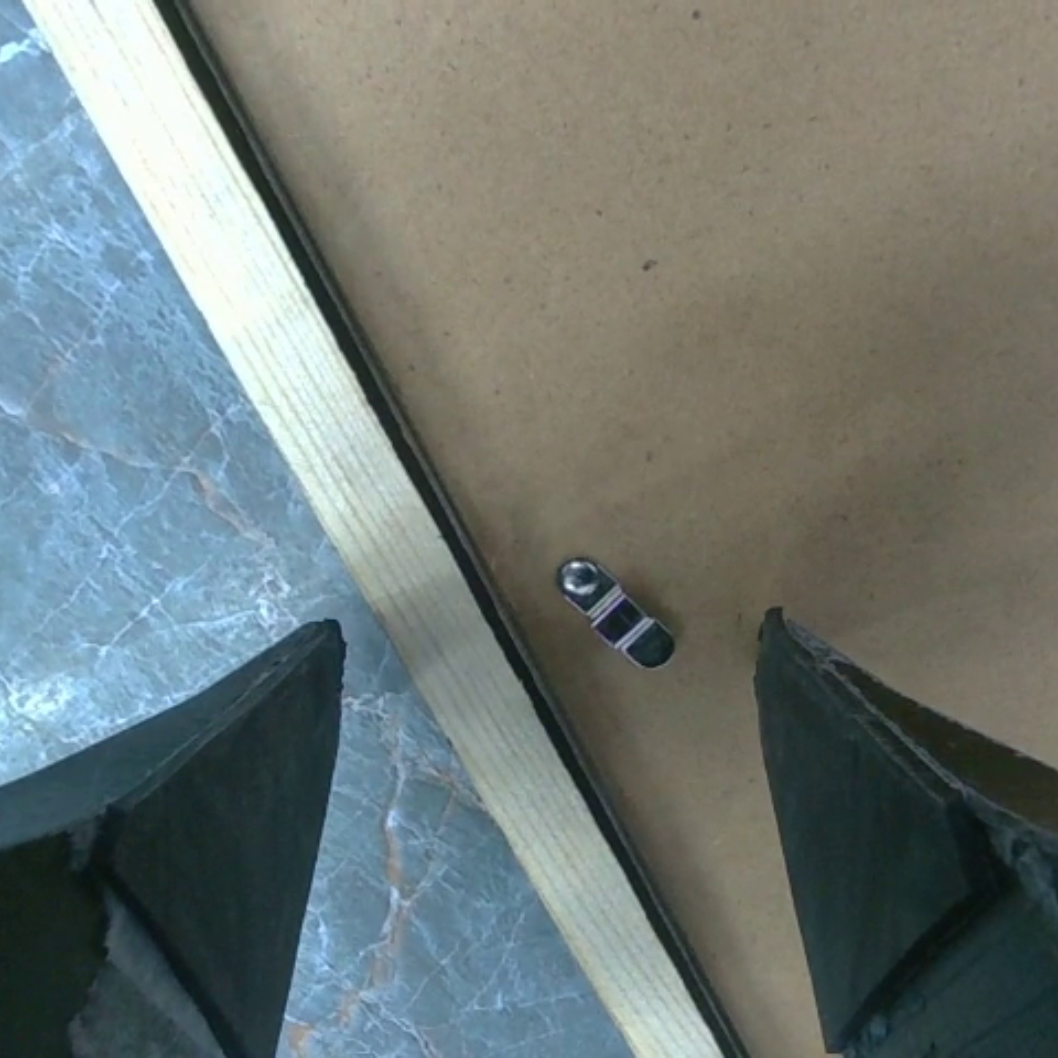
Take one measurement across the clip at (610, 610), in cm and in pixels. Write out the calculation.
Real span ≈ 2.4 cm
Edges: (561, 564), (665, 663)
Apparent span = √((665 - 561)² + (663 - 564)²) = 144 px
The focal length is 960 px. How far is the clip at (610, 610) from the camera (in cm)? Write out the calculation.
Distance = focal length · real span / apparent span = 960 · 2.4 / 144 = 16.0 cm
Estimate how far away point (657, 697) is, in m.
0.166
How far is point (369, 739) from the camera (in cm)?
17.1
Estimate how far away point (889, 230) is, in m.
0.141
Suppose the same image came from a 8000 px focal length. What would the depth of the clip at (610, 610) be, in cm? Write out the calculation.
Distance = focal length · real span / apparent span = 8000 · 2.4 / 144 = 133.3 cm
